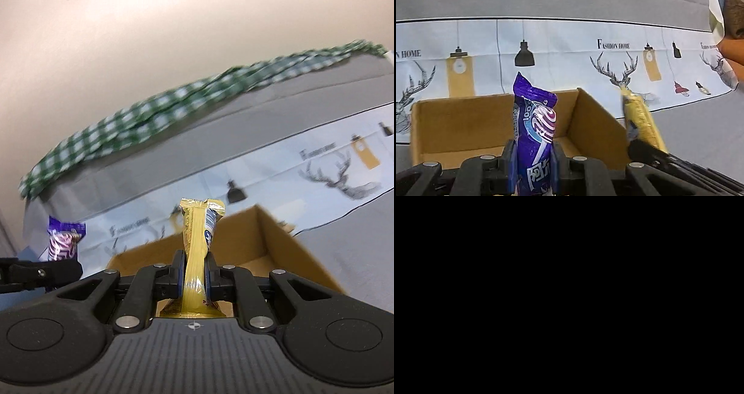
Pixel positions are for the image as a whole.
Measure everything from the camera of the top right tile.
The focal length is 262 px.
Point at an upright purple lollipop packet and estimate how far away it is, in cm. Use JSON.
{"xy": [533, 140], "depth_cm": 13.7}
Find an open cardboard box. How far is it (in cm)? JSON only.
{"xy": [457, 126], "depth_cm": 38.1}
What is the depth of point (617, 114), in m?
0.64
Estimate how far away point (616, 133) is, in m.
0.37
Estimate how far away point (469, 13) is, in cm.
58.7
